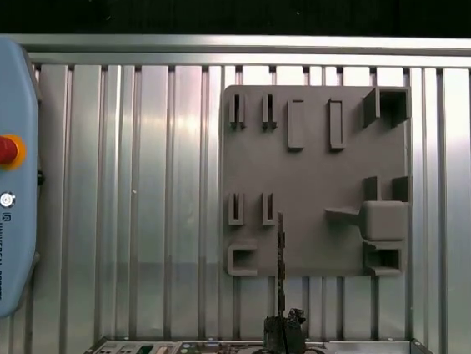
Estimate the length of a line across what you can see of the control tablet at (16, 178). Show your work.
True size ≈ 27.8 cm
Edges: (16, 44), (16, 308)
Size in the image = 308 - 44 = 264 px
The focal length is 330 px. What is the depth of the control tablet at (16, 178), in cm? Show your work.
Distance = focal length * true size / size in the image = 330 * 27.8 / 264 = 34.8 cm
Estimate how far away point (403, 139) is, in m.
0.379
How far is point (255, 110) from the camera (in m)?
0.379
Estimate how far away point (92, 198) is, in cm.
37.9
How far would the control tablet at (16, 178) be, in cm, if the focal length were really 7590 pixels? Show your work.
Distance = focal length * true size / size in the image = 7590 * 27.8 / 264 = 799.2 cm
